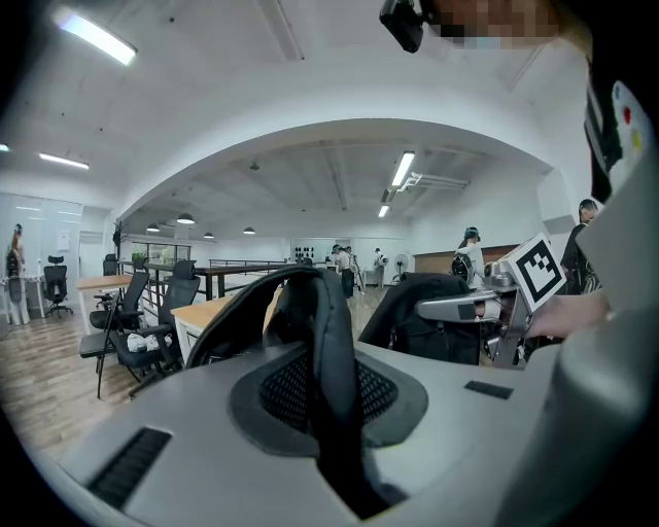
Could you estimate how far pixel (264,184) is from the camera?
4.82 m
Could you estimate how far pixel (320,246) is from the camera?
6.79 m
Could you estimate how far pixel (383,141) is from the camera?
2.41 m
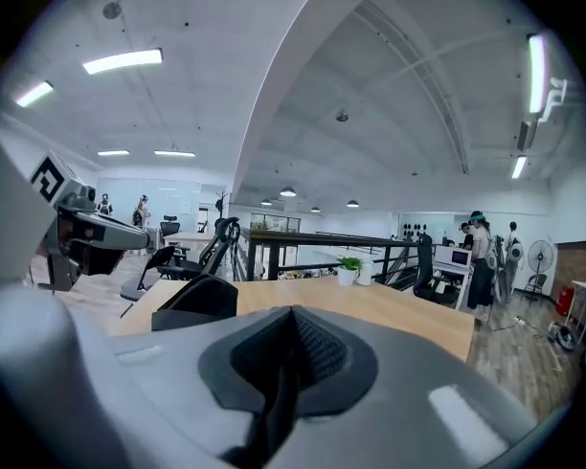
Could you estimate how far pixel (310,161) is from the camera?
5.14 m
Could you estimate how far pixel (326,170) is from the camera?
5.71 m
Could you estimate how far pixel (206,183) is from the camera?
5.01 m
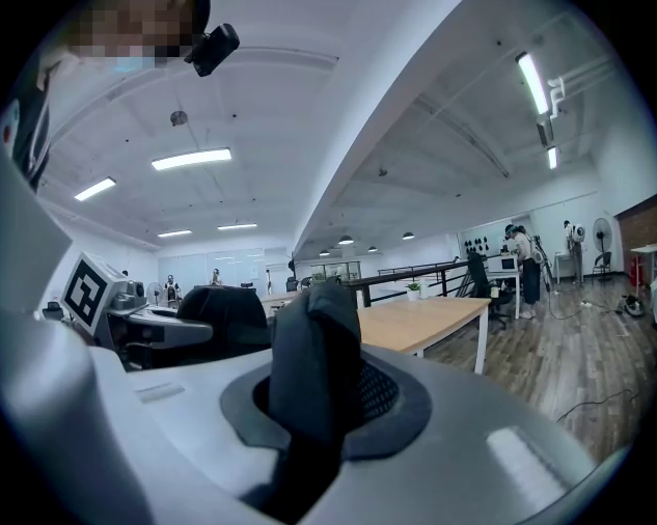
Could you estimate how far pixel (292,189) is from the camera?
4.44 m
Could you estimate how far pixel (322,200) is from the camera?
2.23 m
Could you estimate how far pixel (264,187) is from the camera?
4.08 m
